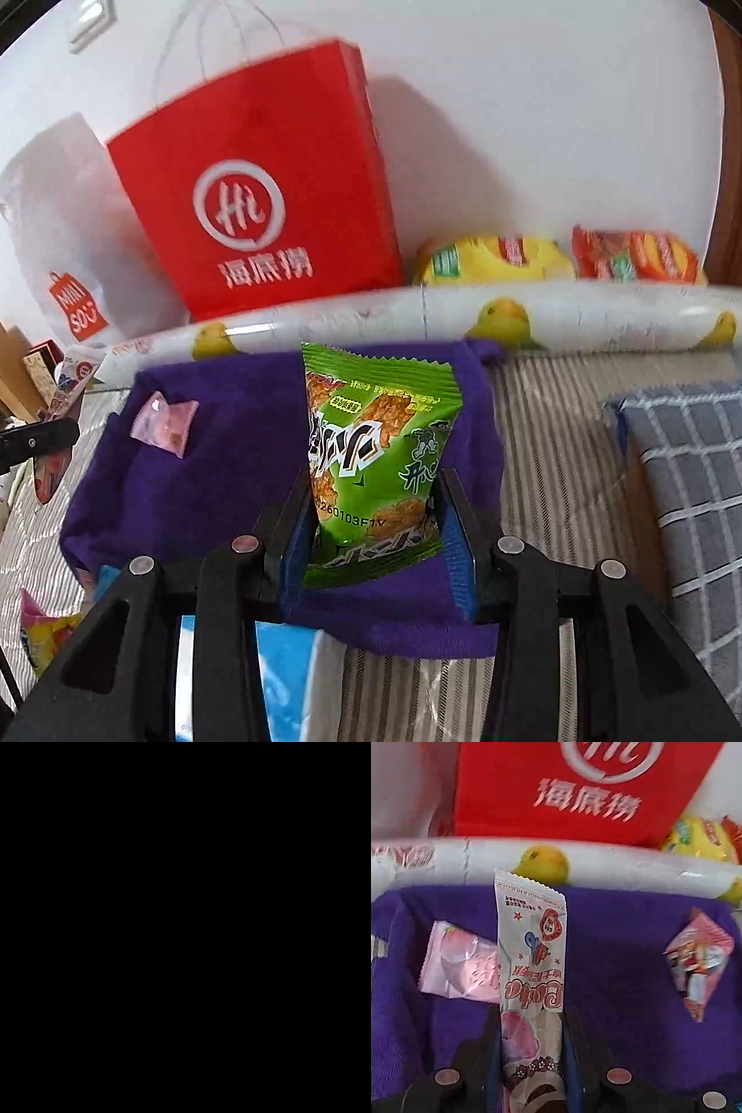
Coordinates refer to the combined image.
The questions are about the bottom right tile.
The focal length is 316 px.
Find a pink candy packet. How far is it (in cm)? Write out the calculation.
Position in the image: (457, 968)
Endpoints: (457, 998), (472, 933)
Apparent size = √((472 - 457)² + (998 - 933)²) = 67 px
Real size ≈ 4.6 cm
Distance from the camera = focal length × real size / apparent size = 316 × 4.6 / 67 = 21.7 cm
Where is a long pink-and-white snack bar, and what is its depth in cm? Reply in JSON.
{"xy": [532, 985], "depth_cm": 11.0}
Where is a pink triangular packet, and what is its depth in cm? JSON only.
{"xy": [698, 962], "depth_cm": 23.6}
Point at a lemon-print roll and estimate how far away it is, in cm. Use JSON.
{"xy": [485, 868], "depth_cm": 22.6}
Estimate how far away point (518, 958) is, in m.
0.111
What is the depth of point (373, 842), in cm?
20.4
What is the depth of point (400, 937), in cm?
19.7
